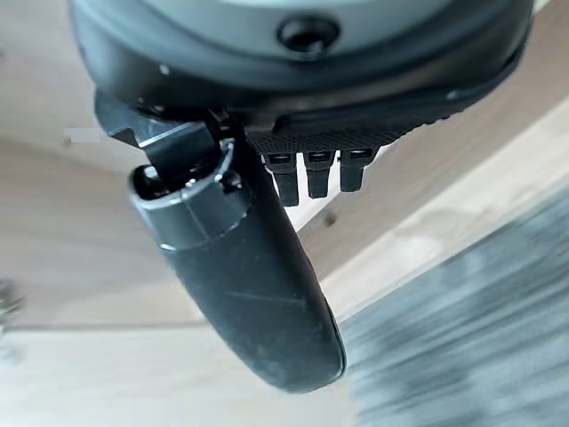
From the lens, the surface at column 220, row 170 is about 55 millimetres away.
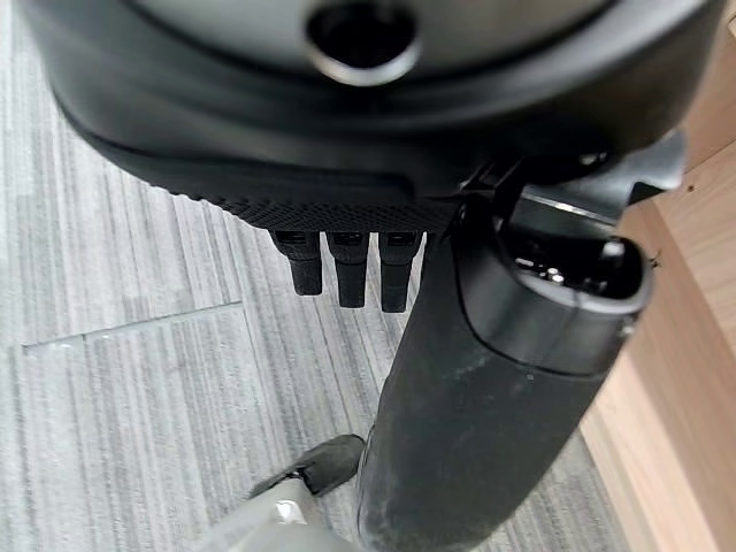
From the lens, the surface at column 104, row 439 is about 510 millimetres away.
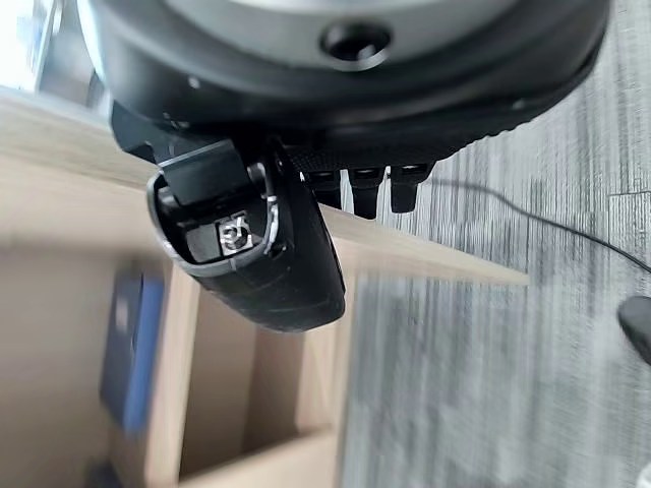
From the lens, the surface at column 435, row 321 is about 730 millimetres away.
